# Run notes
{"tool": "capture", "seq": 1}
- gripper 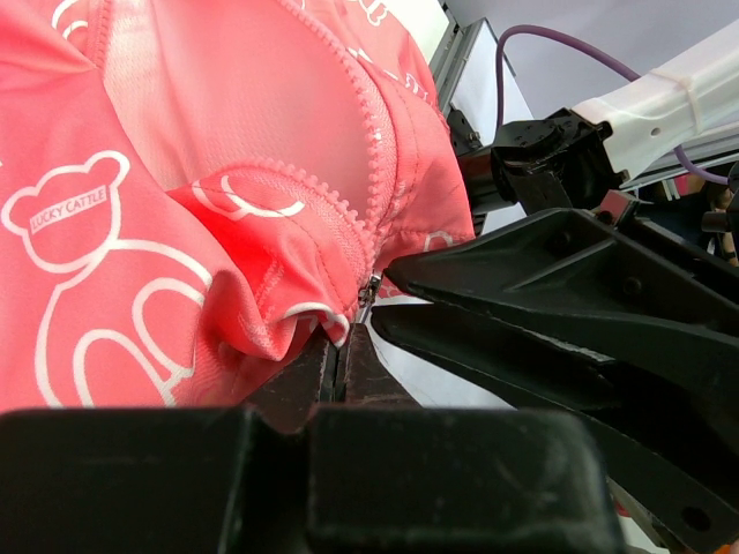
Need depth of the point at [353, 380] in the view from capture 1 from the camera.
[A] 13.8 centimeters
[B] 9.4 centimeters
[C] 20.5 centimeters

B

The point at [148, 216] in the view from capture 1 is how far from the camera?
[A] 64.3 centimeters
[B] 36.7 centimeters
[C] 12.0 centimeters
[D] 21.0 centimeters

C

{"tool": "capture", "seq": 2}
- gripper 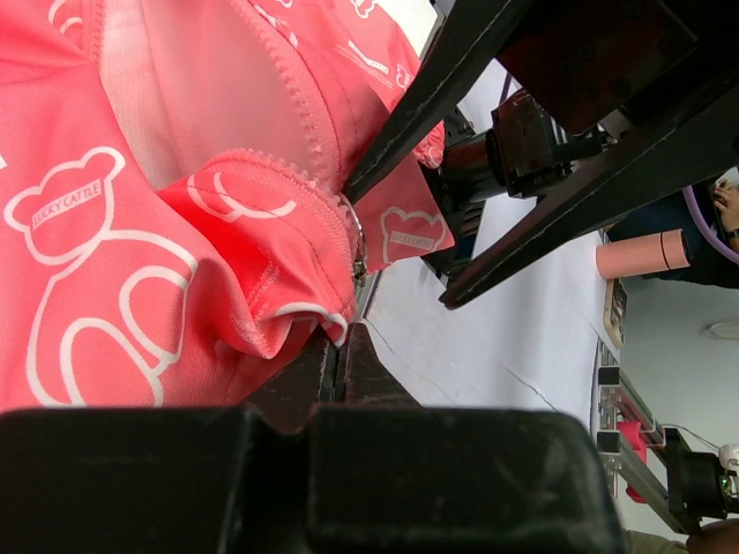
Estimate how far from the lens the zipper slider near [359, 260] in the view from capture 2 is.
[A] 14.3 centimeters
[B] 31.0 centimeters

A

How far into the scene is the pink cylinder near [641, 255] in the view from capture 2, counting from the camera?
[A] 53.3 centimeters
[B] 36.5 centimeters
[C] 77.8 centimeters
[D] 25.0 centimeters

C

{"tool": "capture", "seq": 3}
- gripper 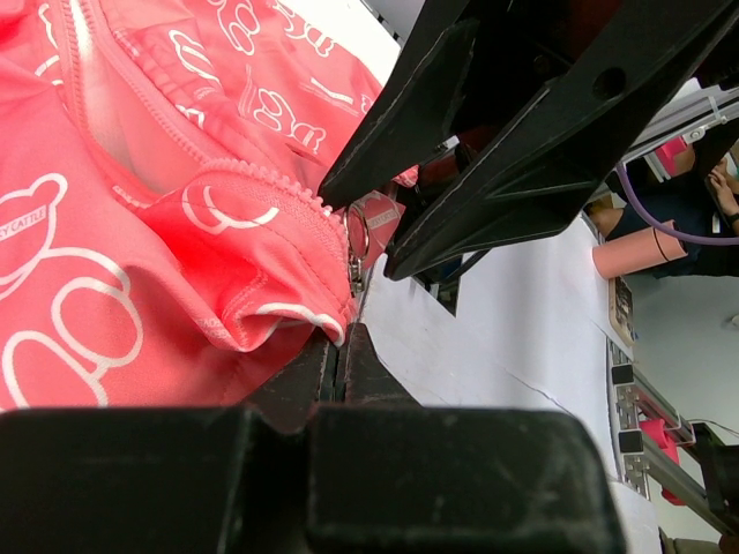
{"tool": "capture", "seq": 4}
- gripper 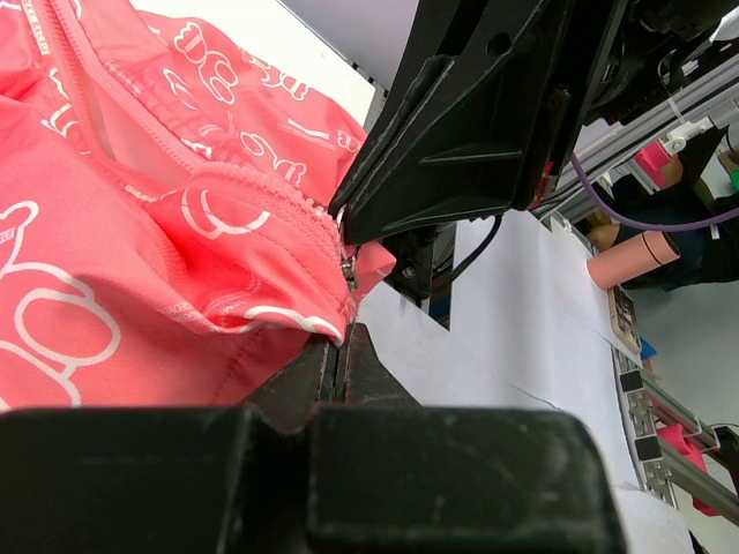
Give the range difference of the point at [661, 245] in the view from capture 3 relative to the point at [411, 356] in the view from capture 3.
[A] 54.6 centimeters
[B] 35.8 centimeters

B

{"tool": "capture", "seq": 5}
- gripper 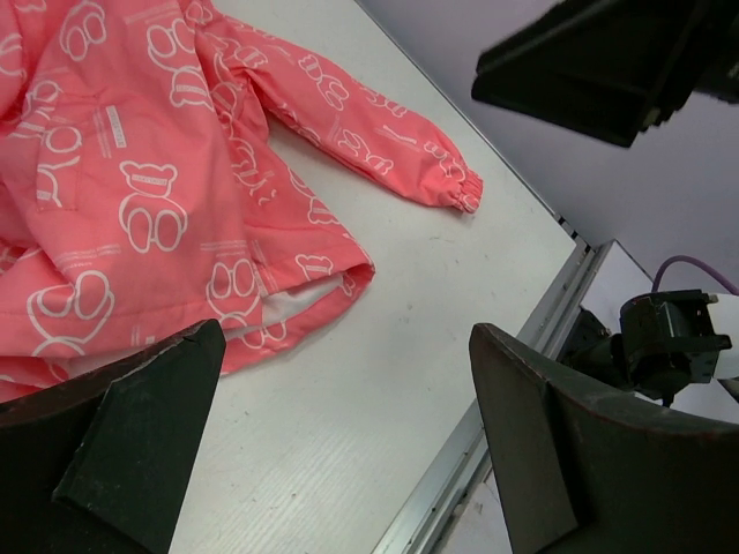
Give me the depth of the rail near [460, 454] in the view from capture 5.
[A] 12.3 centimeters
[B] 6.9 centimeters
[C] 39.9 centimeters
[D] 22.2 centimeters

C

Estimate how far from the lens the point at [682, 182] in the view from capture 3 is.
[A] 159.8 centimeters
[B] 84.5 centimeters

A

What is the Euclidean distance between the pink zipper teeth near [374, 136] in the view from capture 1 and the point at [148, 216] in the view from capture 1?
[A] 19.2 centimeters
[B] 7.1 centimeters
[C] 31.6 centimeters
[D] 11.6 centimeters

B

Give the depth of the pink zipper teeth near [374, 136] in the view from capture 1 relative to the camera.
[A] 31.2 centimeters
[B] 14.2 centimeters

B

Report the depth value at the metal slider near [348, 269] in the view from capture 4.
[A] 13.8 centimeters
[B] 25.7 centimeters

A

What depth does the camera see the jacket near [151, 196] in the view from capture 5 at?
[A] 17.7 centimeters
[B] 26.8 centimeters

B

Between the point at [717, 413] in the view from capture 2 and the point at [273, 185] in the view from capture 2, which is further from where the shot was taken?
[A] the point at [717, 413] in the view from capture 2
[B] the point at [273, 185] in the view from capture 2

A

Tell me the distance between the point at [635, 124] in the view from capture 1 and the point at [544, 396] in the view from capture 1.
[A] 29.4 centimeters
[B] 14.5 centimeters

A

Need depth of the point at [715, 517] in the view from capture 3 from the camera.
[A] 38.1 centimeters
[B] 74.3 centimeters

B

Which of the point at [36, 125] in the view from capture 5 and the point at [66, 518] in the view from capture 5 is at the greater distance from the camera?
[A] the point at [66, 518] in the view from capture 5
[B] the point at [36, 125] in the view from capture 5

B

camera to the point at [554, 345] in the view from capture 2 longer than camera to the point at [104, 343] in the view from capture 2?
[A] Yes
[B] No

A

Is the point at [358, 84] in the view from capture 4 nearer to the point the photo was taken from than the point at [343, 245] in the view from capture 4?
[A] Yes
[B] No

B

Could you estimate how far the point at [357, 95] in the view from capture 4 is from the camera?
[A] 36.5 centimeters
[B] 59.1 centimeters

B

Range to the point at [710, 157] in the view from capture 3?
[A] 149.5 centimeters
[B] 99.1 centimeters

A

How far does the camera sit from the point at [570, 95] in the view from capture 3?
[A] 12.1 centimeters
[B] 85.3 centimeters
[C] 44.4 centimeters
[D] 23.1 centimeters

A

